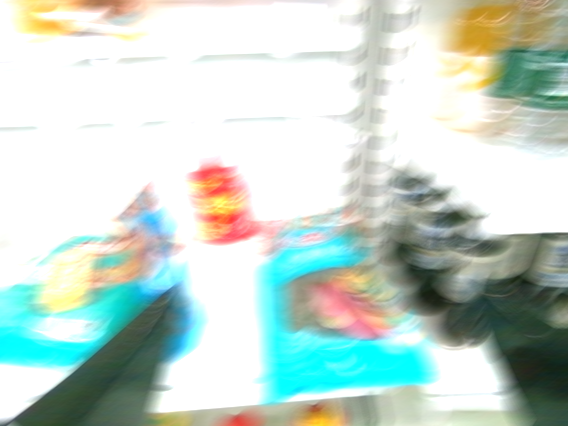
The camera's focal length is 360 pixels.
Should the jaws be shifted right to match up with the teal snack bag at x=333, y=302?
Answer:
yes
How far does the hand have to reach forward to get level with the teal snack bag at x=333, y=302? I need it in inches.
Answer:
about 11.5 in
